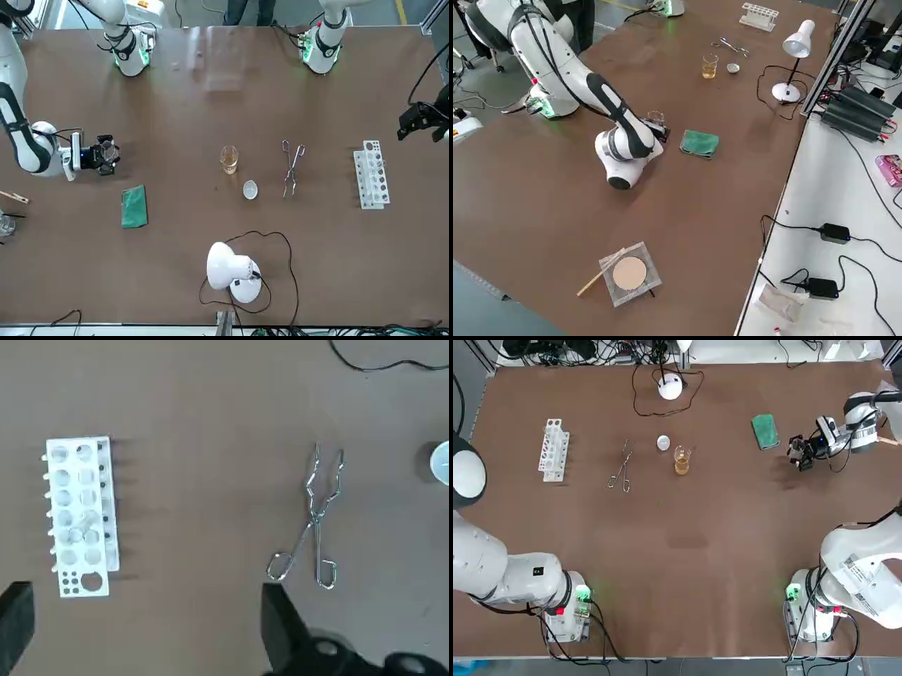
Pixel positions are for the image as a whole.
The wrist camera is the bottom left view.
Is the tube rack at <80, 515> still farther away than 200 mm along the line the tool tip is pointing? yes
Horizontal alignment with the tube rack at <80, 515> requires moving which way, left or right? left
